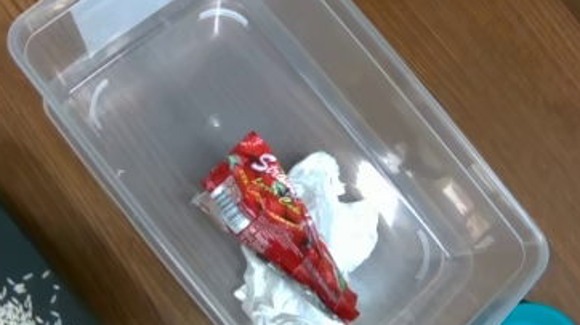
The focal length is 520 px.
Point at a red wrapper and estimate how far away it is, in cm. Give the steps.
Location: (252, 202)
Edges: (223, 162), (355, 294)
Apparent span = √((355 − 223)² + (294 − 162)²) = 187 px
Real span ≈ 12.2 cm
Depth = focal length × real span ÷ apparent span = 520 × 12.2 ÷ 187 = 33.9 cm
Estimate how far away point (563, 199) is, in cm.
44.9
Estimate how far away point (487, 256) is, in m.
0.38
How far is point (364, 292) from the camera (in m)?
0.41
